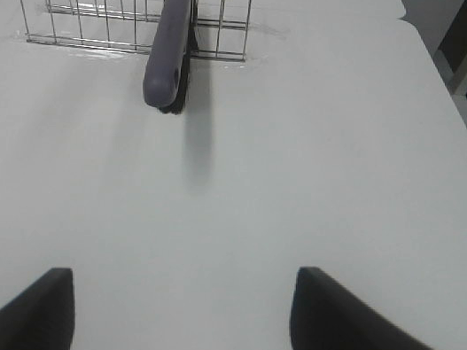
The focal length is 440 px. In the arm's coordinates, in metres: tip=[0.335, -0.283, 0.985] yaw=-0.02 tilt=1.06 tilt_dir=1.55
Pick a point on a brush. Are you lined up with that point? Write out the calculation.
Brush: pixel (170, 50)
Spot straight below the gripper: below the image
Error right in the image: about -0.004 m
Error up in the image: about 0.269 m
Image right, in the arm's axes = (cos(yaw), sin(yaw)) = (cos(-0.02), sin(-0.02)) = (1.000, -0.020)
Image up, in the arm's axes = (-sin(yaw), cos(yaw)) = (0.020, 1.000)
Move = error right * image right + error up * image up = -0.004 * (1.000, -0.020) + 0.269 * (0.020, 1.000) = (0.001, 0.269) m
New position = tip + move = (0.335, -0.283) + (0.001, 0.269) = (0.336, -0.014) m
Length of the move = sqrt(0.001^2 + 0.269^2) = 0.269 m
Lined up (within 0.02 m)? 0.269 >= 0.02, so no
